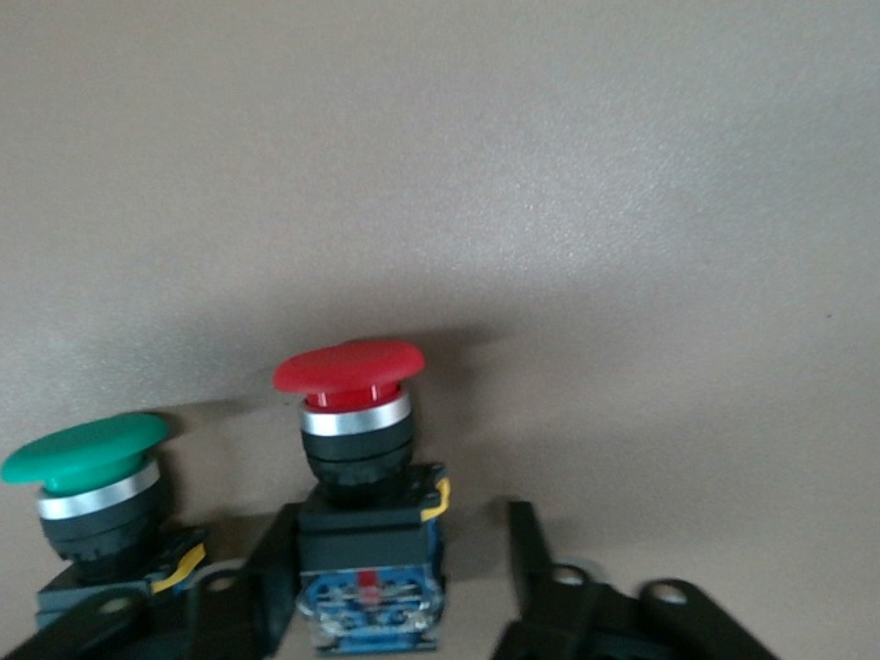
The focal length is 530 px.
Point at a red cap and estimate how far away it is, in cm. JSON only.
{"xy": [347, 369], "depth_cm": 13.4}
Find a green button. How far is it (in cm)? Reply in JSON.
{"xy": [87, 481], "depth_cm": 14.1}
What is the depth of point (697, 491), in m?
0.155
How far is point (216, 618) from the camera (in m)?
0.100
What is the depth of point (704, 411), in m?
0.152
